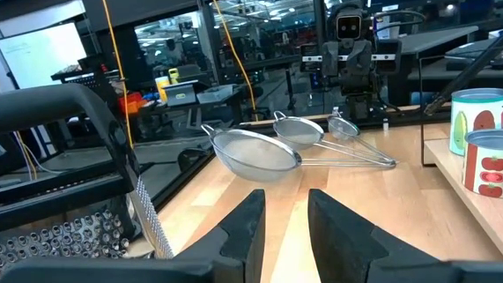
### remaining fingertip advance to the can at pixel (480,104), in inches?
Roughly 10.7 inches

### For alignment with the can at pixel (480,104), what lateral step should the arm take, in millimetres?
279 millimetres to the right

